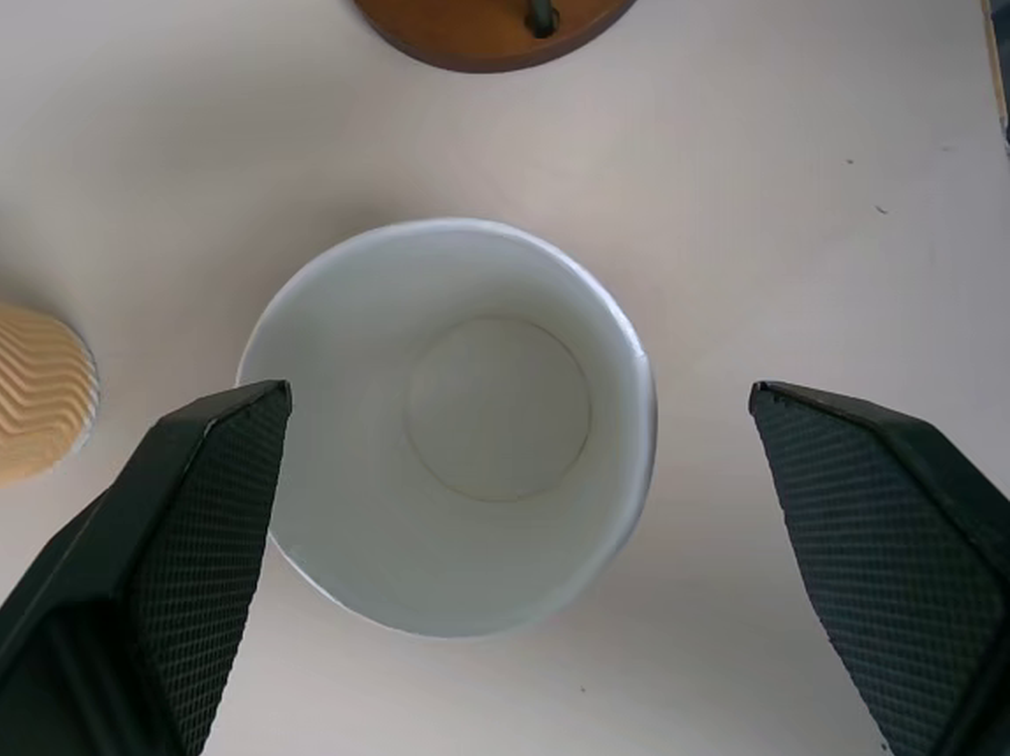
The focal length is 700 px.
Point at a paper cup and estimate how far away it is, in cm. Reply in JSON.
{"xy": [468, 457], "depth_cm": 21.4}
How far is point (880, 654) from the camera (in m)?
0.07
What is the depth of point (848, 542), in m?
0.08
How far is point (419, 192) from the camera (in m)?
0.22
